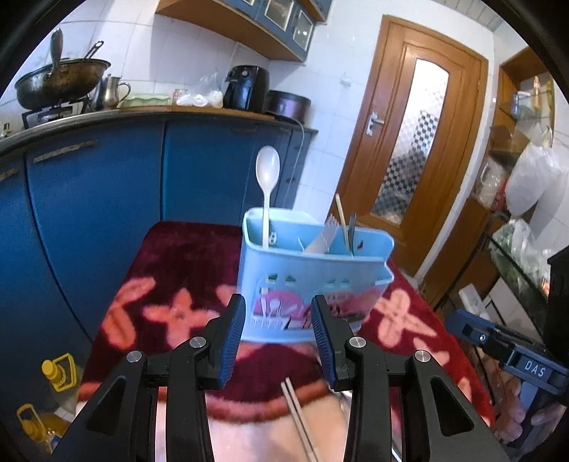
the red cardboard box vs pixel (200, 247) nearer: not in frame
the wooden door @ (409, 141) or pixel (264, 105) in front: pixel (264, 105)
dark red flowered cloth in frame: yes
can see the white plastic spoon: yes
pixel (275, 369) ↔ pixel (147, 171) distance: 21.5 inches
